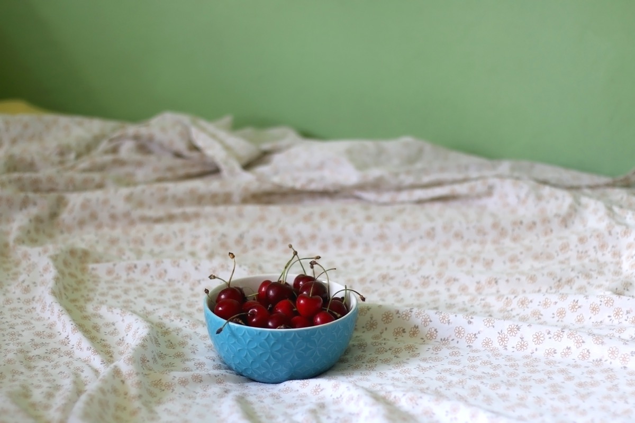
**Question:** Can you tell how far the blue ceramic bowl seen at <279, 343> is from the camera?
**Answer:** 78.1 centimeters, roughly.

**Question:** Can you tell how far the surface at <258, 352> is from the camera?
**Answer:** 78.7 centimeters, roughly.

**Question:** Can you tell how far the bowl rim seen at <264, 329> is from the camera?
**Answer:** 77.9 centimeters, roughly.

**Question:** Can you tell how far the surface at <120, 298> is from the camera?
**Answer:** 96.7 centimeters, roughly.

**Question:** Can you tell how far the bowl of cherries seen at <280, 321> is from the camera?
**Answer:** 78.8 centimeters, roughly.

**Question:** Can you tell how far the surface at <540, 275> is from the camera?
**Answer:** 98.4 centimeters, roughly.

